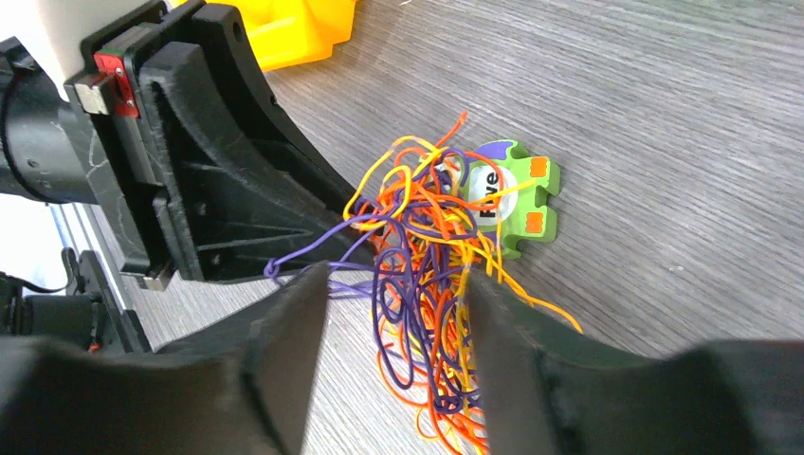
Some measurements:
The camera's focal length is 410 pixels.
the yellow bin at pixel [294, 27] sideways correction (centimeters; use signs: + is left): +7
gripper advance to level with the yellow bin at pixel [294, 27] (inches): 7
